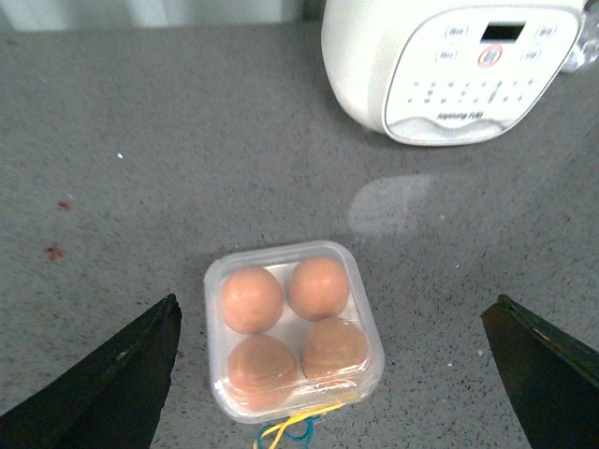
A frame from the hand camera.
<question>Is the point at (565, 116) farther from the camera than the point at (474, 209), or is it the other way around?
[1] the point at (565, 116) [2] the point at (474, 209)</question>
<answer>1</answer>
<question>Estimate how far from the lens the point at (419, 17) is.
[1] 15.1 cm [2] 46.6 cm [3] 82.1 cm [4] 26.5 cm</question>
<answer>4</answer>
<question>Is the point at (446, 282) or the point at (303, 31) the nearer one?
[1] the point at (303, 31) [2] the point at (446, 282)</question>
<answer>2</answer>
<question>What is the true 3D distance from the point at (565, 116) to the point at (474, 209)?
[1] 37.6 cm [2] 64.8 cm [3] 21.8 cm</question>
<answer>3</answer>
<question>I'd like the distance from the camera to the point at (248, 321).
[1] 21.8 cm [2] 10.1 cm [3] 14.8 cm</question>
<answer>1</answer>
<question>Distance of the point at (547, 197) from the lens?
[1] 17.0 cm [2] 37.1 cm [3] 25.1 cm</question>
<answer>2</answer>
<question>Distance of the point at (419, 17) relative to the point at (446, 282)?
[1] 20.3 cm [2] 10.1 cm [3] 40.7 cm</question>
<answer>1</answer>
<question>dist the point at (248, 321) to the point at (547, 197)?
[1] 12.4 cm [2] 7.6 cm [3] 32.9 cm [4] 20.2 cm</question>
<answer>3</answer>
